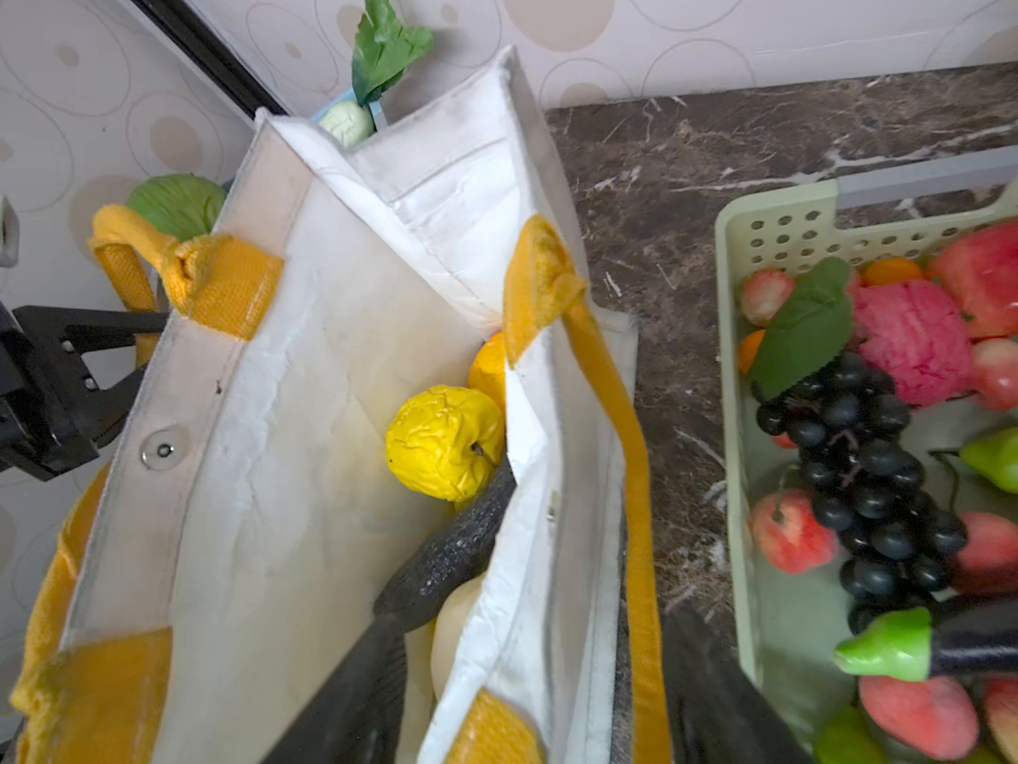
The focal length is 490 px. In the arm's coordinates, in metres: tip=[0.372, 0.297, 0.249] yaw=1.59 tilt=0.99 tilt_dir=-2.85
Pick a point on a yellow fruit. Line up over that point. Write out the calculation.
Yellow fruit: pixel (442, 442)
Spot straight below the gripper: (680, 626)
Error right in the picture ≈ -0.104 m
Error up in the picture ≈ 0.088 m
Picture right, in the arm's axes = (cos(yaw), sin(yaw)) = (cos(1.59), sin(1.59)) = (-0.019, 1.000)
Picture up, in the arm's axes = (-sin(yaw), cos(yaw)) = (-1.000, -0.019)
Move = error right × picture right + error up × picture up = -0.104 × (-0.019, 1.000) + 0.088 × (-1.000, -0.019) = (-0.086, -0.106) m
New position = tip + move = (0.372, 0.297) + (-0.086, -0.106) = (0.286, 0.191) m
Length of the move = √((-0.086)² + (-0.106)²) = 0.136 m
Lined up before moving (within 0.02 m)? 0.136 ≥ 0.02, so no
